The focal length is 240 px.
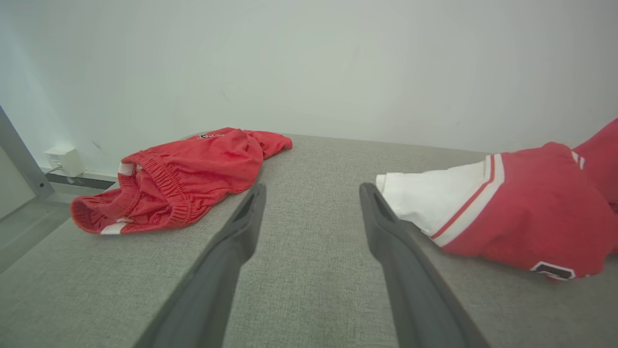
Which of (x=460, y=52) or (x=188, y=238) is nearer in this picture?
(x=188, y=238)

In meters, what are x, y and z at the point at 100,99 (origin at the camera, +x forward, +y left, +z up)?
(0.623, 0.592, 0.241)

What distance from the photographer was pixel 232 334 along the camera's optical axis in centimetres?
15.7

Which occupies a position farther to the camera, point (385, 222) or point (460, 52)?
point (460, 52)

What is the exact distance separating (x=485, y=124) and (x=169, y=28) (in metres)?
0.774

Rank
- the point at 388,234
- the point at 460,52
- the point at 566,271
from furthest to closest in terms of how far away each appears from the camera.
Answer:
the point at 460,52 > the point at 566,271 > the point at 388,234

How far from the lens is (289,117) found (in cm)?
58.7

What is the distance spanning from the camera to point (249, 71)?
0.542 metres

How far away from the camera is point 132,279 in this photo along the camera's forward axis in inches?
7.32

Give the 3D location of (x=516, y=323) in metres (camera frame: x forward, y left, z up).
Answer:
(0.163, -0.151, -0.101)

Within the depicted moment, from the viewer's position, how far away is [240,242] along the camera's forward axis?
80 mm

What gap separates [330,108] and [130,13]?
0.513m

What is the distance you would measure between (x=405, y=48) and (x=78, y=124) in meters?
0.934

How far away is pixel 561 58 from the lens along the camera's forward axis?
0.453m

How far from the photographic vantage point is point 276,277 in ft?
0.623

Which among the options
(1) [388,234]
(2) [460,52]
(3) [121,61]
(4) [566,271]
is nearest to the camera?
(1) [388,234]

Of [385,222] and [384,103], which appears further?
[384,103]

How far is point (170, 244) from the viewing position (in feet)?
0.697

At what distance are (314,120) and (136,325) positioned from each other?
51.8 cm

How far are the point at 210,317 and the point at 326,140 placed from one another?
37.6 centimetres

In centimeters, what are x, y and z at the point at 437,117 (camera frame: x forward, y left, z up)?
(54.7, -30.2, 16.3)

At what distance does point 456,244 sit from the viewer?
194mm

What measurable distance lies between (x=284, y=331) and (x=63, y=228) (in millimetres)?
264
